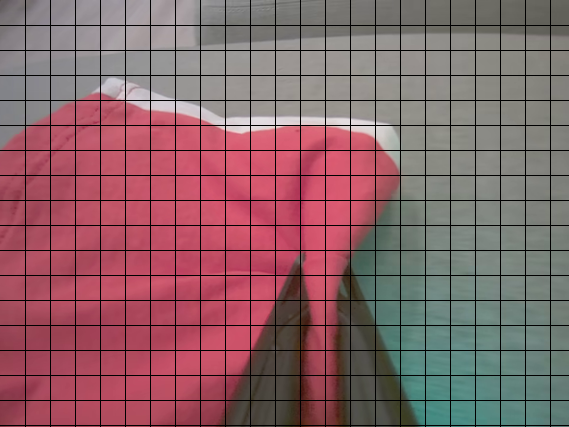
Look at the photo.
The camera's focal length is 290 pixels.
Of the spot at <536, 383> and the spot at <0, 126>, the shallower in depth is the spot at <536, 383>.
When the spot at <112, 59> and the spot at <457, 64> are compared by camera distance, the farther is the spot at <112, 59>.
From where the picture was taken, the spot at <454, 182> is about 133 millimeters away.
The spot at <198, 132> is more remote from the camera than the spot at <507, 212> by 55 millimeters.
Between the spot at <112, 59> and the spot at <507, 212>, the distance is 333 millimeters.
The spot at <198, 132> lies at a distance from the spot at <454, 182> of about 138 millimeters.
